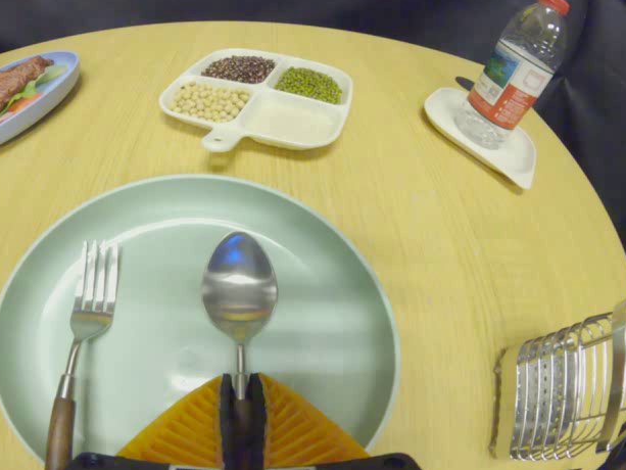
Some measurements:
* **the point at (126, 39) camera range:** 35 cm.
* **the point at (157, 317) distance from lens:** 15 cm.
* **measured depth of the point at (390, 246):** 21 cm.
